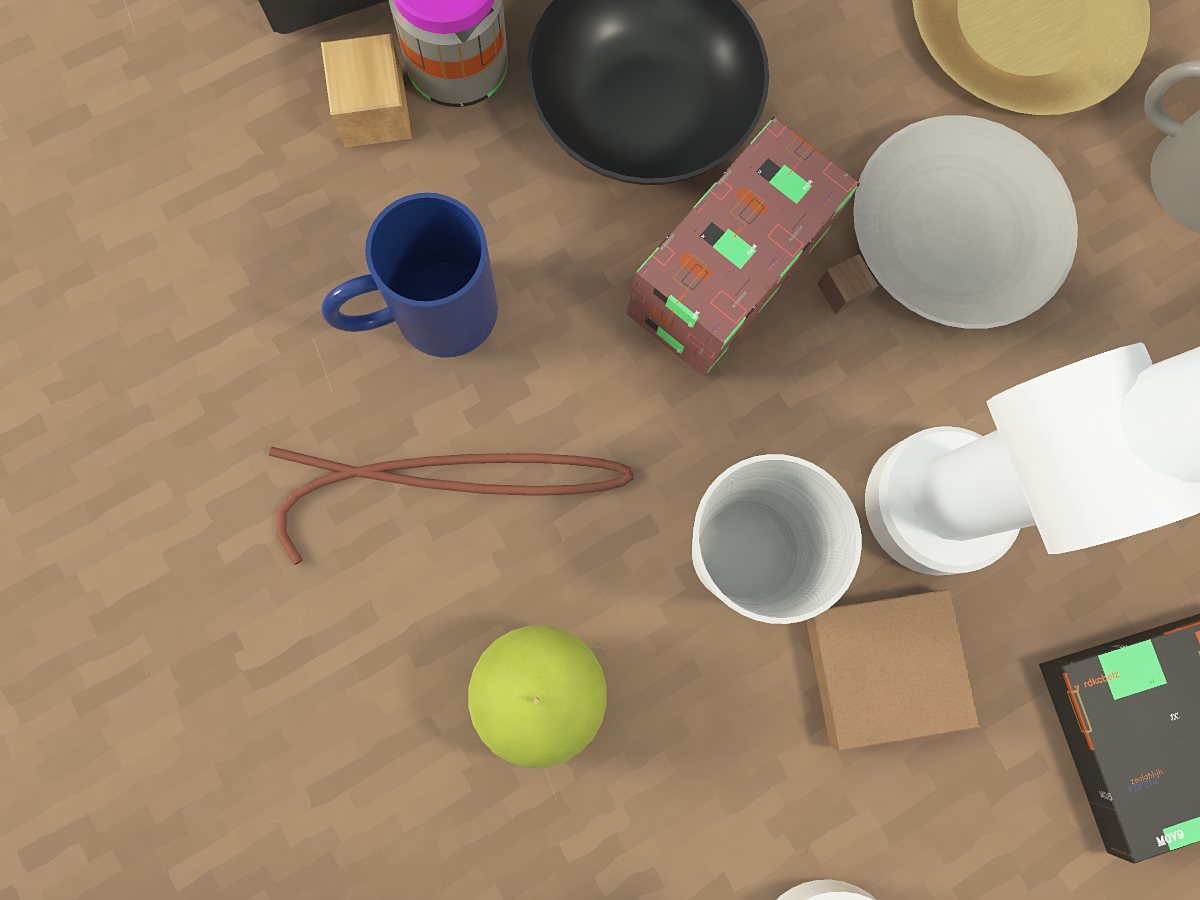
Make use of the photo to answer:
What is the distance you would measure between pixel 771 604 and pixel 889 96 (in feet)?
1.21

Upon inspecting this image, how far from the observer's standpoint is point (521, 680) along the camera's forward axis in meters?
0.52

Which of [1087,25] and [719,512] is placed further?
[1087,25]

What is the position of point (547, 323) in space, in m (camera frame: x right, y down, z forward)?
(-0.034, -0.083, 0.628)

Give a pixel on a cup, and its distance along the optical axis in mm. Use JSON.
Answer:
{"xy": [776, 539], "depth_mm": 604}

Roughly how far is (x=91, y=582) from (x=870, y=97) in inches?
23.70

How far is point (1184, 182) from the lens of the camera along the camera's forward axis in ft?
2.09

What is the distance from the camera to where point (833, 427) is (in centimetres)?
62.4

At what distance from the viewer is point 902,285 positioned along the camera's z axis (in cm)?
62.8

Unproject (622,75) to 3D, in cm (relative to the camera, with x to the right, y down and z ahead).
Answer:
(1.5, -25.7, 65.9)

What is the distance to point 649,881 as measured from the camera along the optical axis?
0.57 m

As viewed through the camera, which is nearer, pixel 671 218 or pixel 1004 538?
pixel 1004 538

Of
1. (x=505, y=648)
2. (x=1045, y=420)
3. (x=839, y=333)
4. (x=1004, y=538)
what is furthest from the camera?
(x=839, y=333)

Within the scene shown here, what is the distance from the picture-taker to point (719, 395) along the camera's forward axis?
0.62 metres

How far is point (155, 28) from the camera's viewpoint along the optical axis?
0.66m

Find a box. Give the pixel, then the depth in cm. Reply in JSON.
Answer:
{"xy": [891, 670], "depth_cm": 57.5}

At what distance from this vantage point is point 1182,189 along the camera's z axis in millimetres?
640

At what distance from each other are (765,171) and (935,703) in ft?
1.09

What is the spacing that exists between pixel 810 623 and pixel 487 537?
0.21 m
